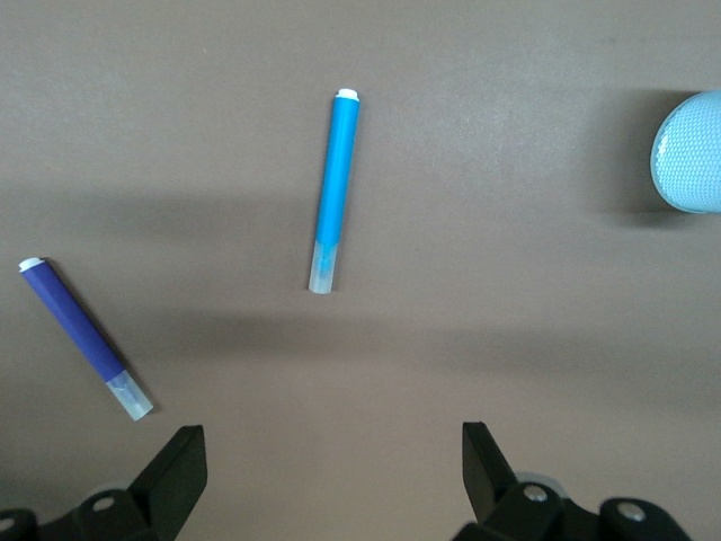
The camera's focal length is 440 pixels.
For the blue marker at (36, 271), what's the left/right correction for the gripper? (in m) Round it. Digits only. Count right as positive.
-0.20
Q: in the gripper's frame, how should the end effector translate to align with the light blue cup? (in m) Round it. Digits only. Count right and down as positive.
(0.21, -0.12)
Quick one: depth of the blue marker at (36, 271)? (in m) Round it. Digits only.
0.29
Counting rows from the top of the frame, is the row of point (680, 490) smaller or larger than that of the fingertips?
larger
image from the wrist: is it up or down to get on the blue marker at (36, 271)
up
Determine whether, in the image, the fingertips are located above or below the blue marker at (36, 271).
below
